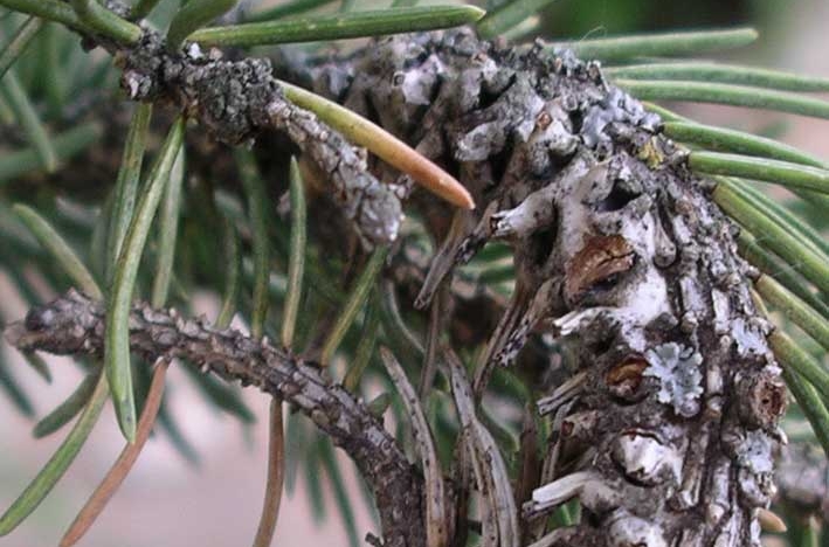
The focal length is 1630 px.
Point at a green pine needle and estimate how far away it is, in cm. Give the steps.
Position in the image: (128, 284)
Edges: (128, 441), (179, 118)
Apparent span = √((179 − 128)² + (441 − 118)²) = 327 px
True span ≈ 1.7 cm
Distance = focal length × true span / apparent span = 1630 × 1.7 / 327 = 8.5 cm
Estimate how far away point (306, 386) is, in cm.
9.5
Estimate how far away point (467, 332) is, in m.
0.115
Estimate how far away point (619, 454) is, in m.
0.082
